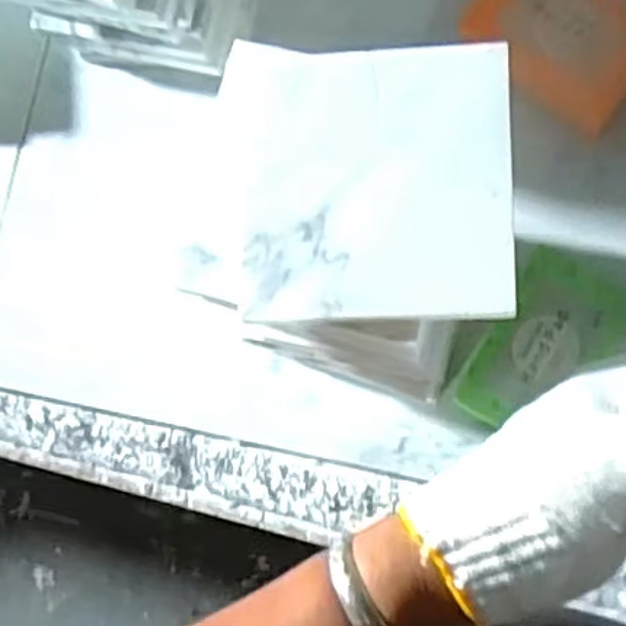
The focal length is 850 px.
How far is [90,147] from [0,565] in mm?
951

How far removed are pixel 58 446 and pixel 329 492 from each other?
16.0 centimetres

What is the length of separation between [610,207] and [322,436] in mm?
200

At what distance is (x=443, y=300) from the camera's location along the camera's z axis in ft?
0.991

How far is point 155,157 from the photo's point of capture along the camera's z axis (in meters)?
0.496

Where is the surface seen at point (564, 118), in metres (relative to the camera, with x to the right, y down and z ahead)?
(0.134, -0.103, 0.444)

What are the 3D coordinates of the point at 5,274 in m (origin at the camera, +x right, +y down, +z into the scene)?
(-0.174, -0.021, 0.510)

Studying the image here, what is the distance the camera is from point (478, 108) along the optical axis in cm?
30.5

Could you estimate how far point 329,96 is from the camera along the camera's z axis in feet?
1.039

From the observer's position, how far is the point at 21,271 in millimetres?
505

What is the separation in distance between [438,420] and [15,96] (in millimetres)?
328

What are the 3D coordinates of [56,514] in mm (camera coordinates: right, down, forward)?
(-370, 297, 1274)

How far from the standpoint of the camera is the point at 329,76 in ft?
1.039

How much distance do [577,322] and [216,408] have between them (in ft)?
0.667

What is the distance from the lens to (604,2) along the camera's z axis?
16.77 inches

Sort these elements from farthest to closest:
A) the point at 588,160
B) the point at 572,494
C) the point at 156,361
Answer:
1. the point at 156,361
2. the point at 588,160
3. the point at 572,494

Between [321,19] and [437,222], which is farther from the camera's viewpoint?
[321,19]

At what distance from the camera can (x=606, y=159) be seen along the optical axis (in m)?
0.446

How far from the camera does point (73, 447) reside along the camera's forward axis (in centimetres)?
50.0

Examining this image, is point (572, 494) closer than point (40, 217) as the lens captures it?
Yes

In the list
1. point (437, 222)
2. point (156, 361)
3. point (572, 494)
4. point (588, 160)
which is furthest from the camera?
point (156, 361)

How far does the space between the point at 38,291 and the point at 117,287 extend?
45 millimetres
